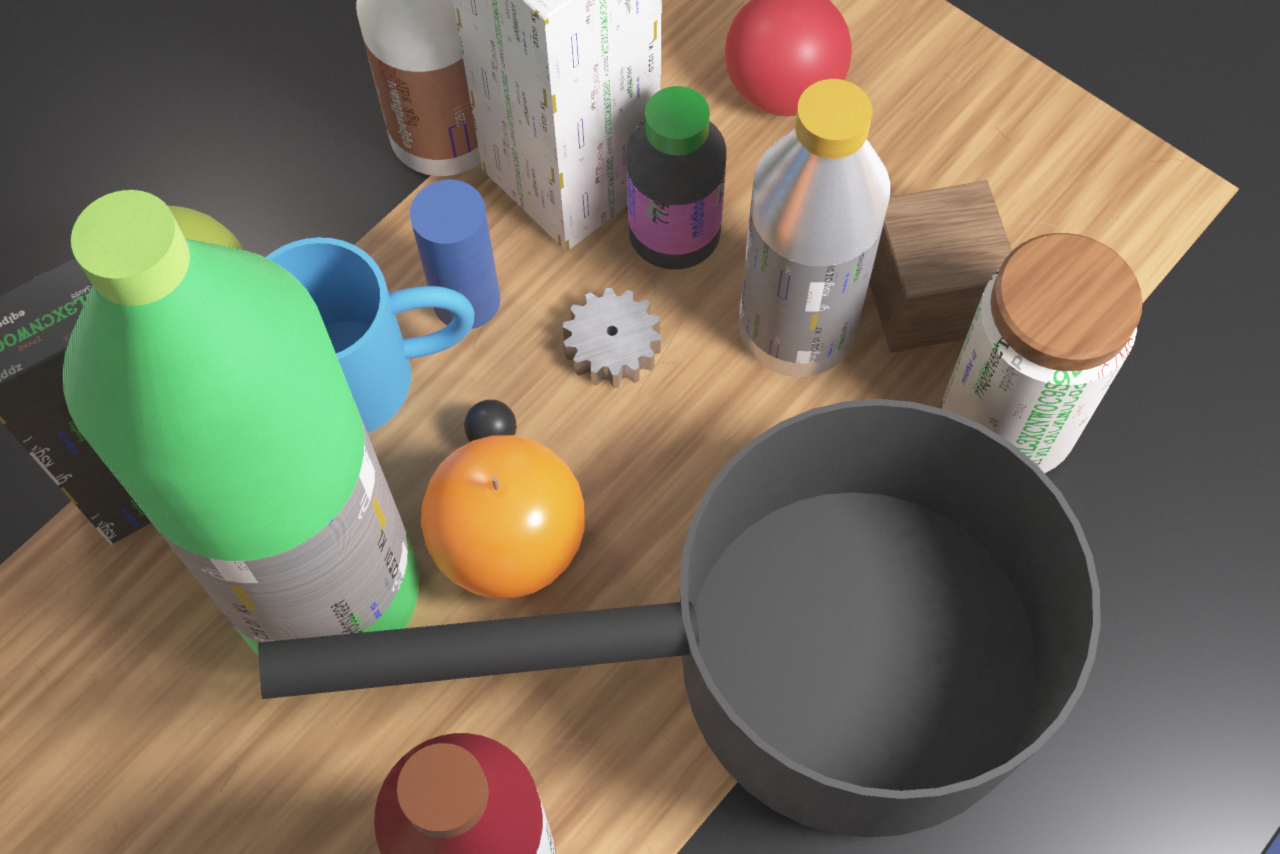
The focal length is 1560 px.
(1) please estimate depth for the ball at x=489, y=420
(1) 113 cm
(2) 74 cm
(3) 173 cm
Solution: (2) 74 cm
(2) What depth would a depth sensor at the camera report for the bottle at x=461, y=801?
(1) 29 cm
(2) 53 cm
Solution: (2) 53 cm
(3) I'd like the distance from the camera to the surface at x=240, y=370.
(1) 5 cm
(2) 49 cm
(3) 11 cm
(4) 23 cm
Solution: (2) 49 cm
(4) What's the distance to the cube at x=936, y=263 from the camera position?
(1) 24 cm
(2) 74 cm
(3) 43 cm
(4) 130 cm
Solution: (2) 74 cm
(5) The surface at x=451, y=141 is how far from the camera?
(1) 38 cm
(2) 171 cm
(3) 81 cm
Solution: (3) 81 cm
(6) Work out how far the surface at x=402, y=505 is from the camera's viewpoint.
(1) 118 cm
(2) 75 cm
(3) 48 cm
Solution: (2) 75 cm
